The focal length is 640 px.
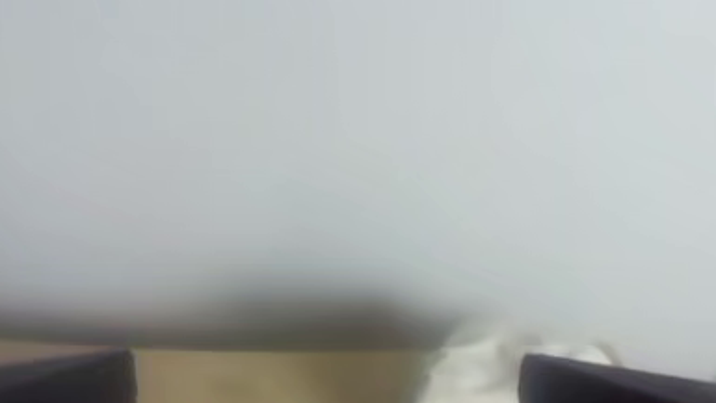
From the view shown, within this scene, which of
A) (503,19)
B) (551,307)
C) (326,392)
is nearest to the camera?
(326,392)

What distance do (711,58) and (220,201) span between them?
48.0cm

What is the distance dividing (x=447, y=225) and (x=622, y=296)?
0.232 m

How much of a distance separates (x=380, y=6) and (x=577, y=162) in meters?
0.235

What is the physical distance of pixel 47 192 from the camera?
52.5cm

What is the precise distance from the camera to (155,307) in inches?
23.31

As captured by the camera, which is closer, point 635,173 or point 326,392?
point 326,392

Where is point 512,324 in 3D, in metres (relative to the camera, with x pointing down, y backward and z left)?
(0.128, -0.650, -0.162)

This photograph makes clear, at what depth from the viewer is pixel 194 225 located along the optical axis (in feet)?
1.826

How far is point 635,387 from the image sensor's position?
0.076 meters

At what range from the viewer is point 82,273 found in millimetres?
566

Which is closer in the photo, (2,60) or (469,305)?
(2,60)

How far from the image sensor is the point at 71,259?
1.829 feet

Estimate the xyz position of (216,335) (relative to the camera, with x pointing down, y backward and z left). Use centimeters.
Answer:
(13.3, -61.4, 14.0)

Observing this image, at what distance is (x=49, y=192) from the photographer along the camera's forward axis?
525mm

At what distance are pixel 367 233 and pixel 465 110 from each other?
142 mm

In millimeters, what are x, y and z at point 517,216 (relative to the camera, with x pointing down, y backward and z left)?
(14, -590, -151)

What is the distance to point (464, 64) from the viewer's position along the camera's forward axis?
1.697ft

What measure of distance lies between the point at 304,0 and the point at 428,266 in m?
0.274

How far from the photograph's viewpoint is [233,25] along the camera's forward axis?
0.481m

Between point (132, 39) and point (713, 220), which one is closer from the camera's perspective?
point (132, 39)

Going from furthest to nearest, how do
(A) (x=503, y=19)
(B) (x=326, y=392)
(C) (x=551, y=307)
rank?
(C) (x=551, y=307), (A) (x=503, y=19), (B) (x=326, y=392)

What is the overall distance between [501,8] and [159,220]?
34.6 centimetres
